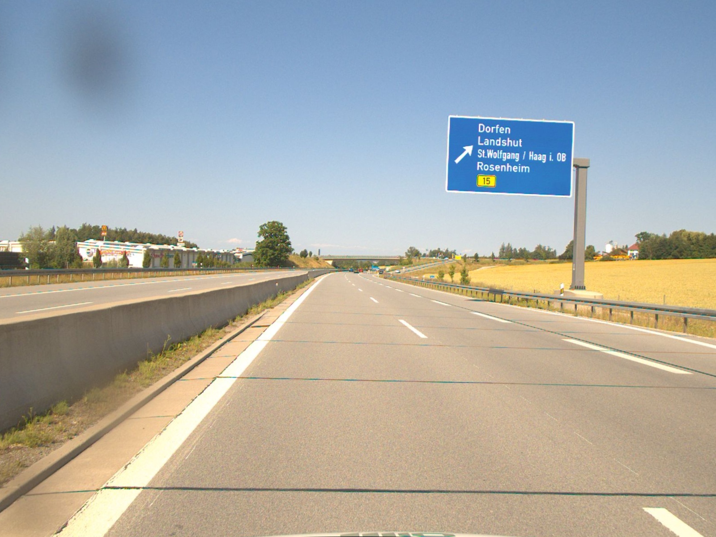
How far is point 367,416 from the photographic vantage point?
7483 mm

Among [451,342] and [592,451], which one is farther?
[451,342]

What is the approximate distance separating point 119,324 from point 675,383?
26.1ft

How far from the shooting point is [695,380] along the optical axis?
35.3ft

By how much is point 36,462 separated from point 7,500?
85 cm

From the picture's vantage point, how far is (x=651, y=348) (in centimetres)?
1567

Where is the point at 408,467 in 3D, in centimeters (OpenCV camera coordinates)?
(39, 148, 566)

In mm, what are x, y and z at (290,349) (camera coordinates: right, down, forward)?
(-1255, 1447, 13498)

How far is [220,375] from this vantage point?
10.1 meters

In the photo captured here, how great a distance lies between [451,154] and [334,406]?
32792 millimetres

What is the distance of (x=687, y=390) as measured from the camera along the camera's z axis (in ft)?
32.3

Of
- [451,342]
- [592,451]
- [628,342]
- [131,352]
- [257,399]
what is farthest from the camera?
[628,342]

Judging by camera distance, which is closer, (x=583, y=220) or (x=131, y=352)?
(x=131, y=352)

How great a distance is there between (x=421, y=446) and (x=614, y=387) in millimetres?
4665

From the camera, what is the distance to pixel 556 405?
8282 millimetres

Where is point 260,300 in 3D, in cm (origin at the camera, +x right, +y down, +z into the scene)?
(-361, 115, 2676)

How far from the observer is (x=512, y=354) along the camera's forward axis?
13.6 m

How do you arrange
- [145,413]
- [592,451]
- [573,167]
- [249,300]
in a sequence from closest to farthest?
[592,451], [145,413], [249,300], [573,167]

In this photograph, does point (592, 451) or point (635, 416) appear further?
point (635, 416)

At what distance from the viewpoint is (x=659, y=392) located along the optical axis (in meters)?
9.56

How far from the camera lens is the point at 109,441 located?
21.2ft

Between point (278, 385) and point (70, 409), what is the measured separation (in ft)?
9.44

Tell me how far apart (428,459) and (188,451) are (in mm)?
1971
